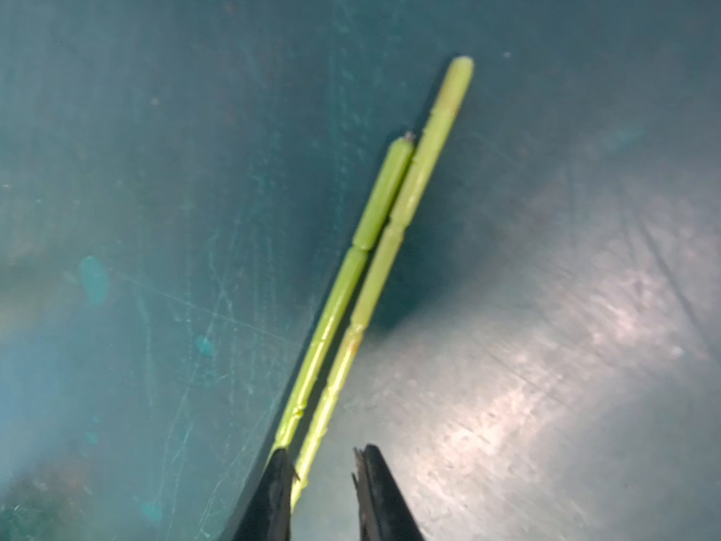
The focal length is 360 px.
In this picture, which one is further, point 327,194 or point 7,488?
point 7,488

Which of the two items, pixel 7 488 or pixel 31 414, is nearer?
pixel 31 414

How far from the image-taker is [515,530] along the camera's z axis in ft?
0.41

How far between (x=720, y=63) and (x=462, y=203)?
0.05 m

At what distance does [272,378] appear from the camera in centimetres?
12.8

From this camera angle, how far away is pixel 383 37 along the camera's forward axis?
0.09 metres

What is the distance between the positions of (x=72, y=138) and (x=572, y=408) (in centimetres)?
18.1

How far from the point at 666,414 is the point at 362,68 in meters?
0.12

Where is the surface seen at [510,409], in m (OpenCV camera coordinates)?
(0.043, 0.038, 0.112)

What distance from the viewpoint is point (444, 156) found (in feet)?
0.32

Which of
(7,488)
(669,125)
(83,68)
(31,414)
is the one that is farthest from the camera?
(7,488)

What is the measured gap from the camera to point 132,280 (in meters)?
0.13

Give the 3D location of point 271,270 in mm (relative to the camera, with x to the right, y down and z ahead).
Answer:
(-30, 0, 116)

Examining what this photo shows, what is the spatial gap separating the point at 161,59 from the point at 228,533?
0.18 m

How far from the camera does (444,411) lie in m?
0.12

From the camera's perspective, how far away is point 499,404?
4.42 inches

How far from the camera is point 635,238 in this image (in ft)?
0.31

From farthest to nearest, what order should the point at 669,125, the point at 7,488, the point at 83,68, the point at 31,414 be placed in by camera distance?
the point at 7,488 > the point at 31,414 > the point at 83,68 > the point at 669,125

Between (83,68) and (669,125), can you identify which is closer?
(669,125)

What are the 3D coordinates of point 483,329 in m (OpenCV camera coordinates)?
(0.034, 0.016, 0.107)

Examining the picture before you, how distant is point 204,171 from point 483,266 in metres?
0.09

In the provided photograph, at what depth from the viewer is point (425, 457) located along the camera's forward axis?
12.3 cm

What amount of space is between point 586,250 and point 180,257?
0.402 ft
